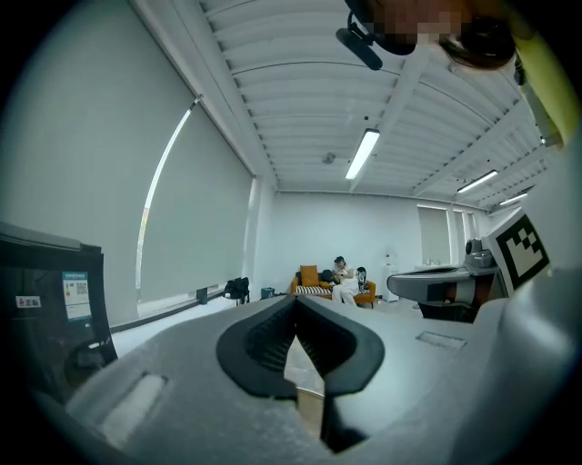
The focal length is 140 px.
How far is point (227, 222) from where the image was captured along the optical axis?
1.837 m

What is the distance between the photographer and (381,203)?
3320mm

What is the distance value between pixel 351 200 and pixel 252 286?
3.101 metres

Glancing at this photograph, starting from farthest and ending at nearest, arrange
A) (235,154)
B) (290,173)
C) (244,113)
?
1. (290,173)
2. (235,154)
3. (244,113)

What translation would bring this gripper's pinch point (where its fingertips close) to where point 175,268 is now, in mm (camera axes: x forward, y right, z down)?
(882, -1055, 298)

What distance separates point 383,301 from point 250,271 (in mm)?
3081

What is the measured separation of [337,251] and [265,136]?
2845mm

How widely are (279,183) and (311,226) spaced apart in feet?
4.584

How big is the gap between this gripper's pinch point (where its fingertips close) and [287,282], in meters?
3.317

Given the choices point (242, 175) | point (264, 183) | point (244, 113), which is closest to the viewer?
point (244, 113)

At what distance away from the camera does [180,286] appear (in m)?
1.019

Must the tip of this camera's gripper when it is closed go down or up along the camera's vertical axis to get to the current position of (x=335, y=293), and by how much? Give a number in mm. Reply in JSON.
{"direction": "down", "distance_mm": 1157}

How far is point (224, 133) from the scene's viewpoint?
1494mm

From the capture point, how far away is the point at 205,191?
4.426 ft

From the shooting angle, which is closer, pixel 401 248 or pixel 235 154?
pixel 235 154

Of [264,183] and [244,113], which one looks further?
[264,183]

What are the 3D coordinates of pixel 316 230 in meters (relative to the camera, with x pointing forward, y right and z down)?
(3.360, 0.579, 0.019)

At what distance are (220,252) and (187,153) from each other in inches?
48.22

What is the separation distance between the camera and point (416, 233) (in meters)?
3.071

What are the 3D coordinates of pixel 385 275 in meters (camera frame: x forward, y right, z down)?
(2.936, 2.291, 1.149)

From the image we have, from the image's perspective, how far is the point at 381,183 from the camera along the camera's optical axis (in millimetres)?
3022

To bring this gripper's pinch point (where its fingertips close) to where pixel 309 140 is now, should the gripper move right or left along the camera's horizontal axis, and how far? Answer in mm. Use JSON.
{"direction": "right", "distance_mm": 271}

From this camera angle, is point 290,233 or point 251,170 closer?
point 251,170

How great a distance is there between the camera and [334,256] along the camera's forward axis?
3201mm

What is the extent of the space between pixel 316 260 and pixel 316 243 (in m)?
0.397

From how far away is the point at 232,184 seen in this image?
188.6 cm

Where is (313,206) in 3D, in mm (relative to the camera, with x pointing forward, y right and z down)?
(3480, 532, -591)
